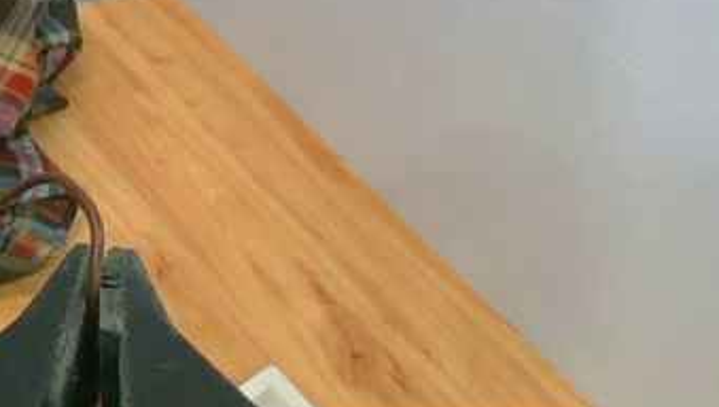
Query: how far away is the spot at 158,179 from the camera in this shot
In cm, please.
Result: 73.4 cm
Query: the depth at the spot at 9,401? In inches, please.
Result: 3.1 in
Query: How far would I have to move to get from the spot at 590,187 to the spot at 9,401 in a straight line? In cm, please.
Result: 67.8 cm
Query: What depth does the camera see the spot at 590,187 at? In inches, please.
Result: 28.7 in
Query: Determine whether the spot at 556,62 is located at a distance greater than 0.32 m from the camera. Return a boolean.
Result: true
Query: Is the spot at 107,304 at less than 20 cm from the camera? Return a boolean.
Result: true
